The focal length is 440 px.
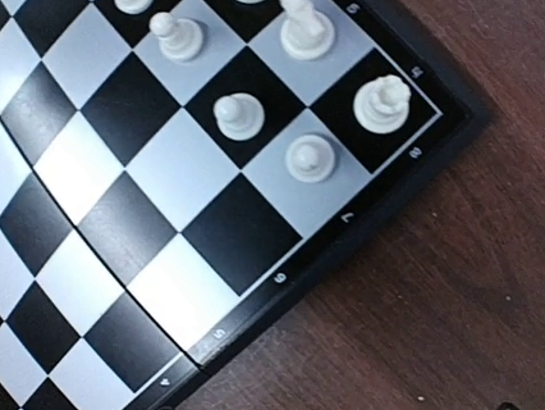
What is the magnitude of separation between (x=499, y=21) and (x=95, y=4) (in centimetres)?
16.3

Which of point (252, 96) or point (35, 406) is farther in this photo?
point (35, 406)

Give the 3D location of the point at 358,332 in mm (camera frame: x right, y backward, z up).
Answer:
(33, -163, -50)

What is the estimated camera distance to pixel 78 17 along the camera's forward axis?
0.155 metres

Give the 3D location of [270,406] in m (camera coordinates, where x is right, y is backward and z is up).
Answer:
(-0.003, -0.171, -0.085)

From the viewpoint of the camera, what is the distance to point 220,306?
0.154 m

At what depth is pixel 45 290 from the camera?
0.164 meters

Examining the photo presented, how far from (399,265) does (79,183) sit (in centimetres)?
12.7

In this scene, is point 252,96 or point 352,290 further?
point 352,290

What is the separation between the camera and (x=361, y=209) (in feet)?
0.474

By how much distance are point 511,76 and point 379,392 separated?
139 millimetres

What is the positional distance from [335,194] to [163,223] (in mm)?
63

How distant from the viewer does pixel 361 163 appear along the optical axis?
143 millimetres

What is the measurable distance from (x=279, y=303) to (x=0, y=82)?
15.2 centimetres

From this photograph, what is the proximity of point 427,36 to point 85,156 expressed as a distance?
140 mm

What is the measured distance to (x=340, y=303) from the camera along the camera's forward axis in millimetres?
164

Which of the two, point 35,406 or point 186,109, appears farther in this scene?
point 35,406

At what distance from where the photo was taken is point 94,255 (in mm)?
160

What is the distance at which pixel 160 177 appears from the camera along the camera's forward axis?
15.3 centimetres

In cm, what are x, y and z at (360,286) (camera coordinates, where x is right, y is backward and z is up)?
(3.3, -16.2, -3.1)

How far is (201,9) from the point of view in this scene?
0.147m
